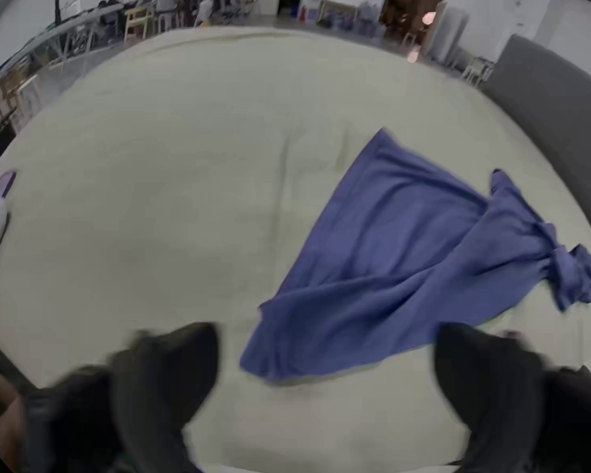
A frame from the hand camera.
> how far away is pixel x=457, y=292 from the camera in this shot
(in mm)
197mm
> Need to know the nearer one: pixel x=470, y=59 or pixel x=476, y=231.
pixel x=476, y=231
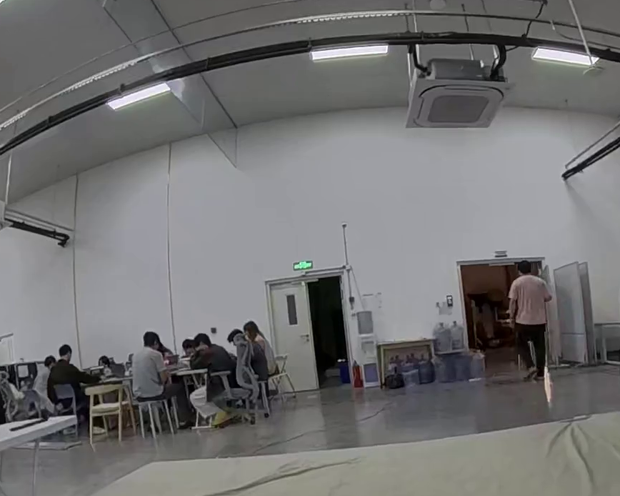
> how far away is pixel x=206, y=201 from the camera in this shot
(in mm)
8056mm
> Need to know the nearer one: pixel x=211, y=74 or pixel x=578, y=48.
pixel x=578, y=48
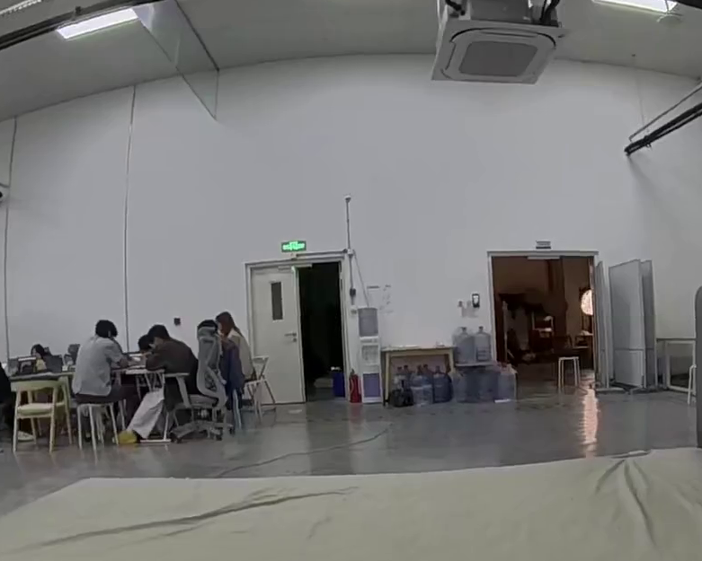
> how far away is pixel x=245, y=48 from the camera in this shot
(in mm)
7315mm
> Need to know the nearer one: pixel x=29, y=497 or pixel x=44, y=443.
pixel x=29, y=497
